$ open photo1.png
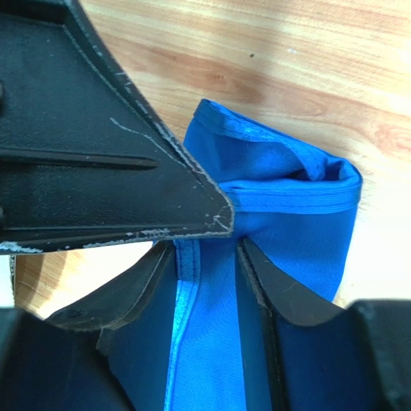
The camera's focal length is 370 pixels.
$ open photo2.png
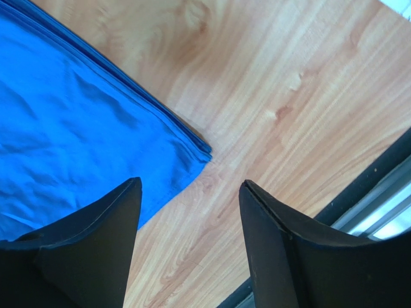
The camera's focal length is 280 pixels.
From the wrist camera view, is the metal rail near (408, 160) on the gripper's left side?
Nope

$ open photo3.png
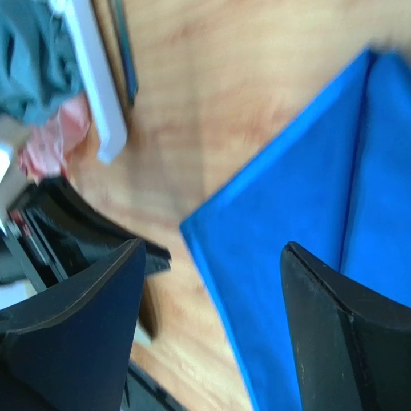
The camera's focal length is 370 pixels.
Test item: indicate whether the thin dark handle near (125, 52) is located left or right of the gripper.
Left

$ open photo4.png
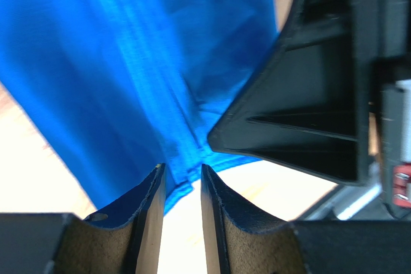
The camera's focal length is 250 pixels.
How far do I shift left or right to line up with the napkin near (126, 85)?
Left: 3.4 cm

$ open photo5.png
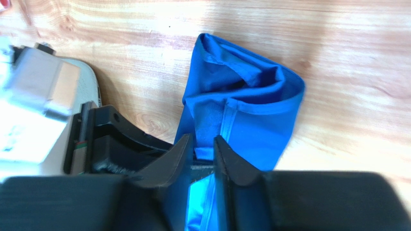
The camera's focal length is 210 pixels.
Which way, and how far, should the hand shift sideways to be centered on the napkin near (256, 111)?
Right: 4.2 cm

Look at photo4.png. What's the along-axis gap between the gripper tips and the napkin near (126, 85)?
3.8 cm

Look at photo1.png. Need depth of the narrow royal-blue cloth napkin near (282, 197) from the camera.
13.8 cm

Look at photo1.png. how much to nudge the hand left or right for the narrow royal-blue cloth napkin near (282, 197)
Right: 2.9 cm

